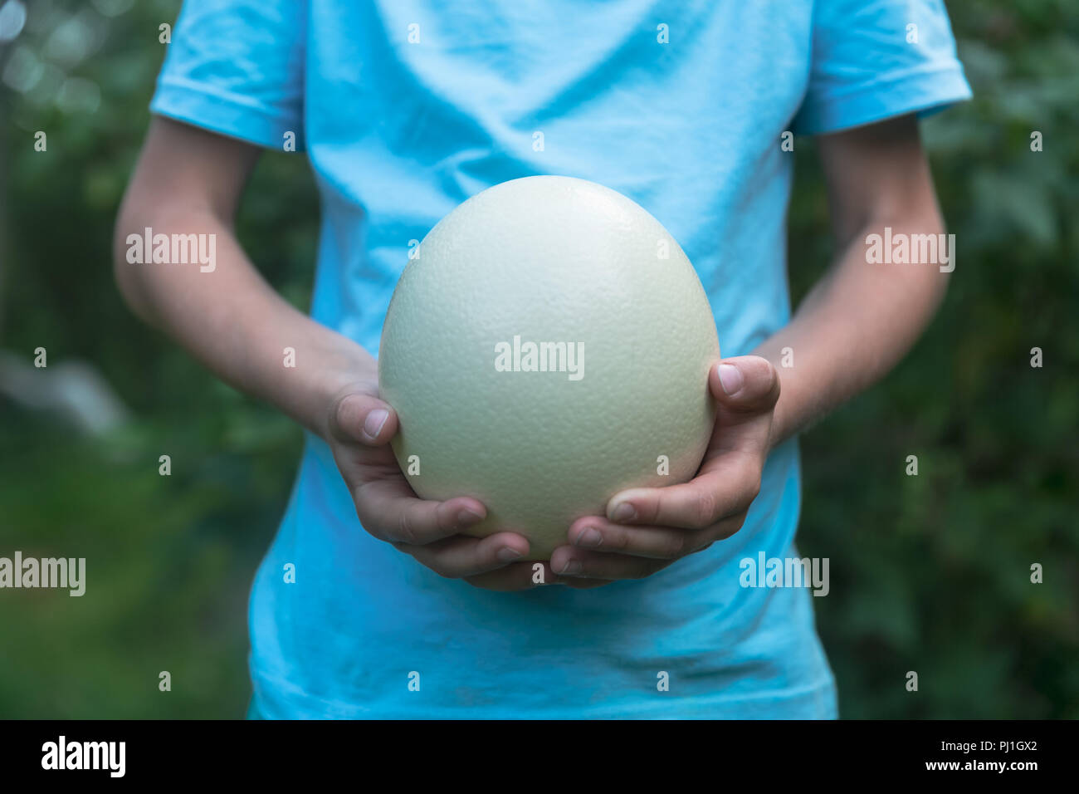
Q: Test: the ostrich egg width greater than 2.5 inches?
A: Yes
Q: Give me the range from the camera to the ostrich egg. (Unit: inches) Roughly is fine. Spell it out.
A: Twenty-four inches
